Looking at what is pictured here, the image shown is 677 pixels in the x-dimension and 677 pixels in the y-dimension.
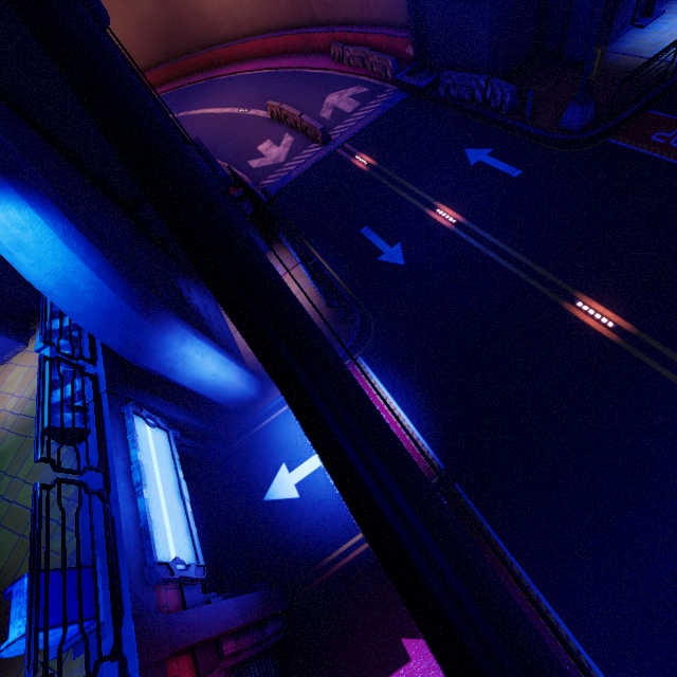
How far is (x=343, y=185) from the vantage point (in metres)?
16.3

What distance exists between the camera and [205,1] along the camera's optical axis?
27.0 meters

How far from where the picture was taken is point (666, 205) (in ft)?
33.7

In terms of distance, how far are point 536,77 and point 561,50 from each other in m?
1.47

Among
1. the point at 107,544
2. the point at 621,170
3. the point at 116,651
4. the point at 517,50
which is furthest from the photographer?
the point at 517,50

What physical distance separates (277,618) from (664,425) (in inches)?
404

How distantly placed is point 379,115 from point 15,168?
16497mm

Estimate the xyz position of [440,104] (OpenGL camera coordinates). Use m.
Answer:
(5.04, 11.56, -16.70)

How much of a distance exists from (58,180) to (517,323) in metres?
13.1

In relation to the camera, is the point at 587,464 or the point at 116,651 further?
the point at 587,464

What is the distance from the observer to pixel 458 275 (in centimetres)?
1166

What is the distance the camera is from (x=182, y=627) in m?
5.66

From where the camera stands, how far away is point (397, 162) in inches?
619

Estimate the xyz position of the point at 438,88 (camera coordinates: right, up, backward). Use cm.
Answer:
(504, 1261, -1706)

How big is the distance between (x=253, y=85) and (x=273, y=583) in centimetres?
3179

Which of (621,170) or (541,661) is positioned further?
(621,170)

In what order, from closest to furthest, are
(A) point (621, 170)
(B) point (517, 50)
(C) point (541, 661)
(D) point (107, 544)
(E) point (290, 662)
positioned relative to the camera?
(C) point (541, 661) → (D) point (107, 544) → (E) point (290, 662) → (A) point (621, 170) → (B) point (517, 50)

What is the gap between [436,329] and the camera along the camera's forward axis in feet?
36.0

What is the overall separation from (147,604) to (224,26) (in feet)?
125

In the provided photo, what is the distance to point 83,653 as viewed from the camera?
17.8ft

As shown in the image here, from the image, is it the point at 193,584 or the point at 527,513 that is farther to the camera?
the point at 527,513

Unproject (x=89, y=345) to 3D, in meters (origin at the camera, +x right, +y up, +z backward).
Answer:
(-6.38, -0.18, -8.66)

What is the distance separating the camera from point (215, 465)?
11.3 metres
